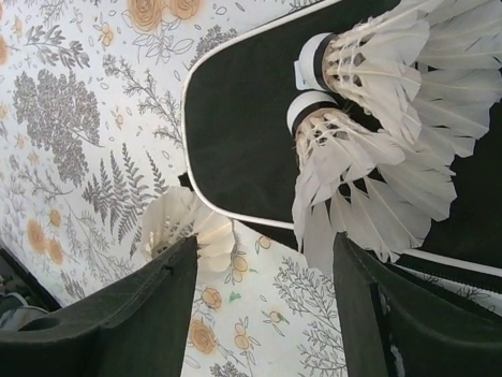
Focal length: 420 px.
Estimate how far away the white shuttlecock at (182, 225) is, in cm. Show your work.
Actual size ≈ 6.1 cm
Edges: (143, 219), (234, 235)
Apparent size = √((234 − 143)² + (235 − 219)²) = 92 px
Distance = focal length × actual size / apparent size = 420 × 6.1 / 92 = 27.8 cm
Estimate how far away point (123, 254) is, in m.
0.373
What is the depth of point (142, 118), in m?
0.326
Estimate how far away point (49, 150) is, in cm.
41.7
